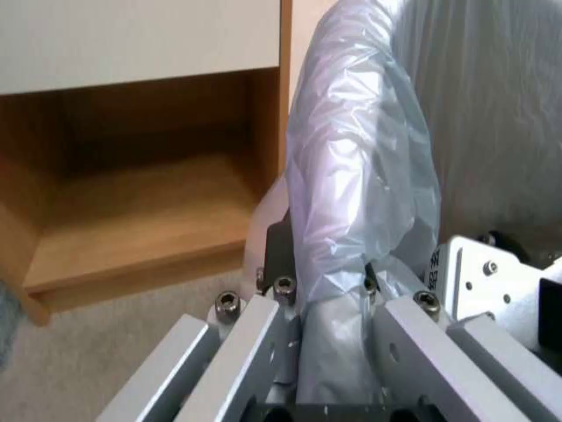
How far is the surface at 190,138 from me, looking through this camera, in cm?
63.6 cm
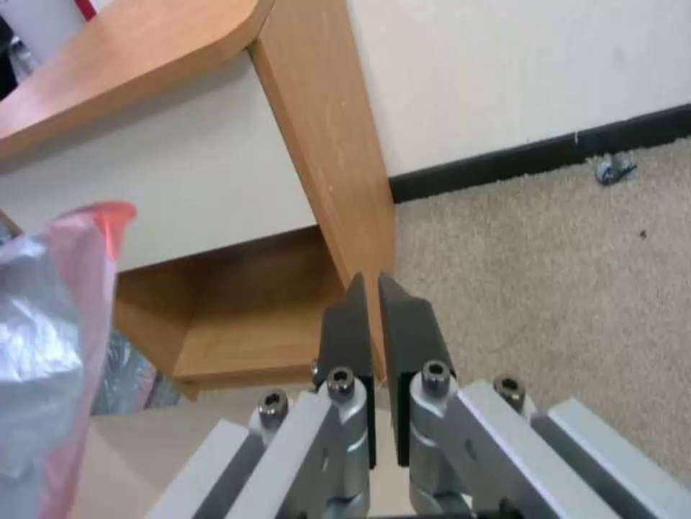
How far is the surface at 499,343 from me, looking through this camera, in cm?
53.6 cm
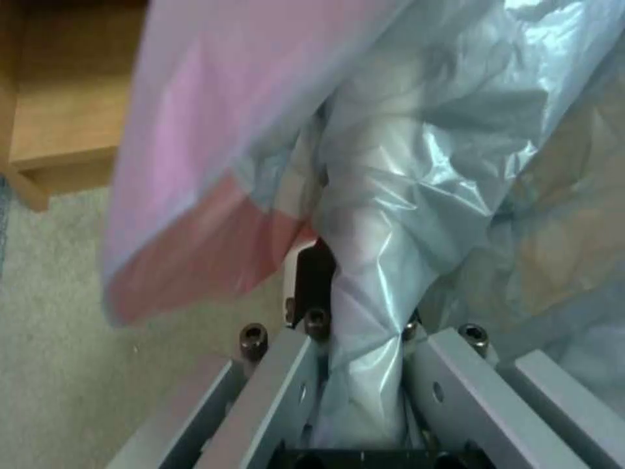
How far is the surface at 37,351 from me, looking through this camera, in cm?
34.5 cm
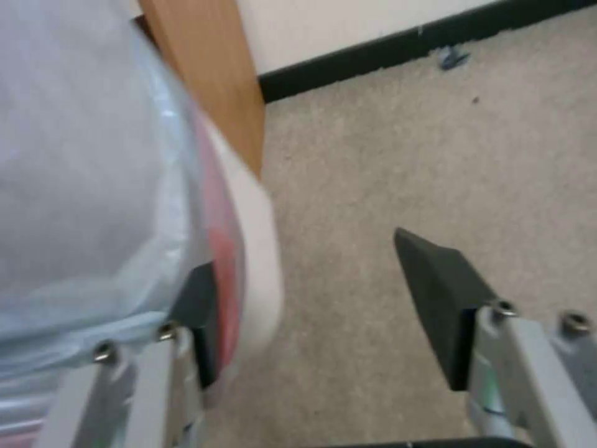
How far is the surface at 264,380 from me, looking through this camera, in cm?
37.5 cm
